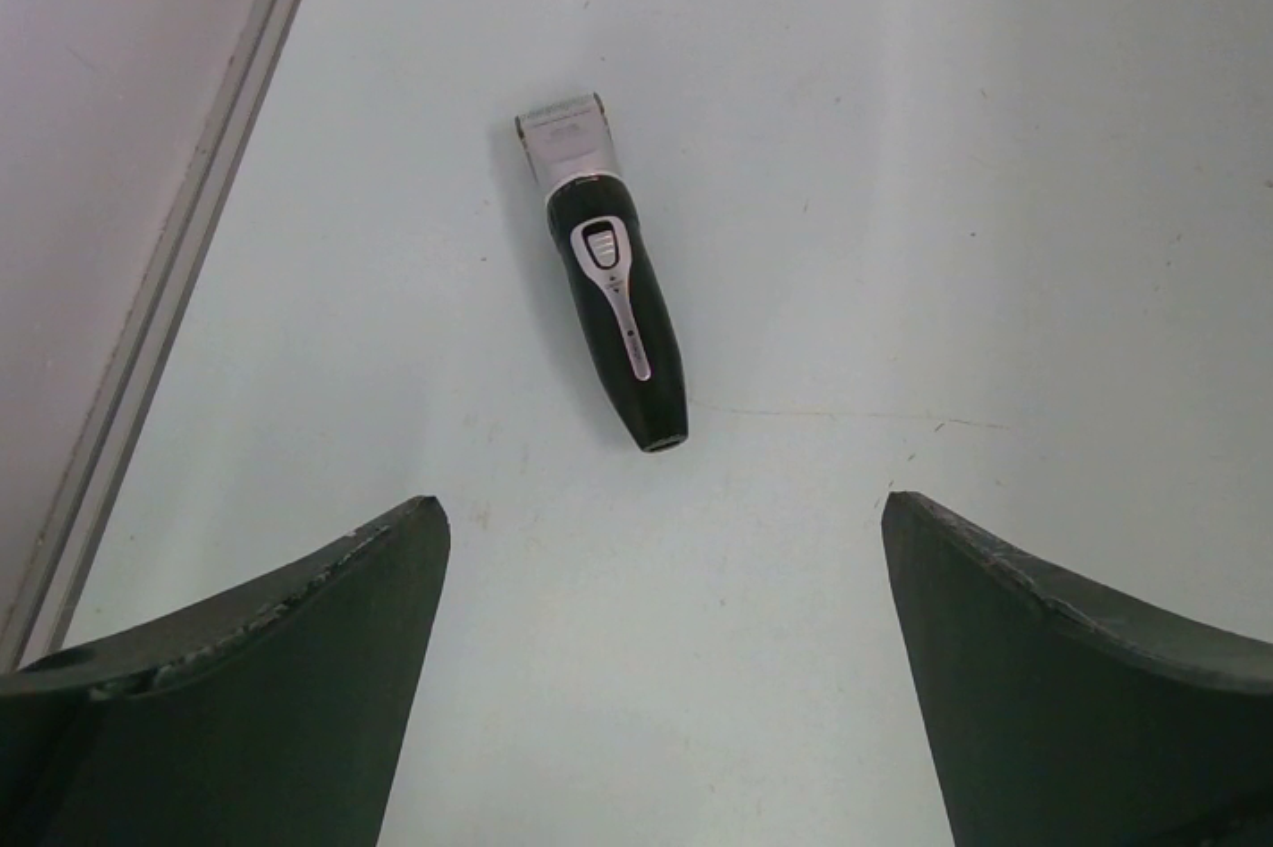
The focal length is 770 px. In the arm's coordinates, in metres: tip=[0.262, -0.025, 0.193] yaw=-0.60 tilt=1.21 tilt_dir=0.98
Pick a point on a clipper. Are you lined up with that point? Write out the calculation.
Clipper: at (562, 131)
Spot straight below the gripper: (685, 610)
Offset right in the image ≈ -0.055 m
Offset up in the image ≈ 0.219 m
Image right, in the arm's axes = (cos(yaw), sin(yaw)) = (cos(-0.60), sin(-0.60)) = (0.825, -0.565)
Image up, in the arm's axes = (-sin(yaw), cos(yaw)) = (0.565, 0.825)
Move = offset right × image right + offset up × image up = -0.055 × (0.825, -0.565) + 0.219 × (0.565, 0.825) = (0.078, 0.212) m
Target = tip + move = (0.262, -0.025) + (0.078, 0.212) = (0.340, 0.187) m
Length of the move = √(0.078² + 0.212²) = 0.226 m
Lined up (within 0.02 m)? 0.226 ≥ 0.02, so no
